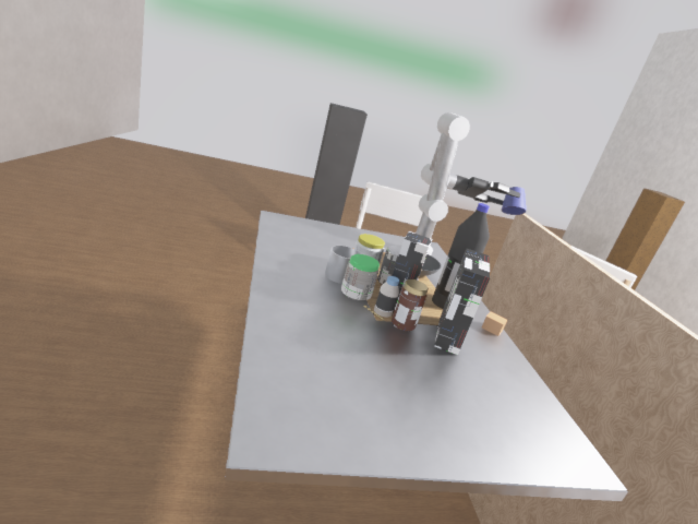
How far away from the viewer does the spot at x=363, y=259 sit? Roughly is fine.
About 1.2m

What's the camera depth reading for the spot at x=361, y=237? Roughly is fine.
About 1.3m

In the actual world, the bottle at x=387, y=297 is how far from the jar at x=360, y=277? Roughly is fine.
About 0.1m

Work out which of the spot at x=344, y=234 and the spot at x=481, y=248 is closer to the camera.
The spot at x=481, y=248

Depth of the spot at x=11, y=481 from the viewer? Roughly is fine.
About 1.4m

What's the camera depth reading for the jar at x=360, y=277? Roughly is fine.
About 1.2m

hey which is further back, the bottle at x=387, y=297 or the spot at x=521, y=202
The spot at x=521, y=202

what is distance between the spot at x=481, y=248 and the spot at x=344, y=234
Roughly is fine.
About 0.6m

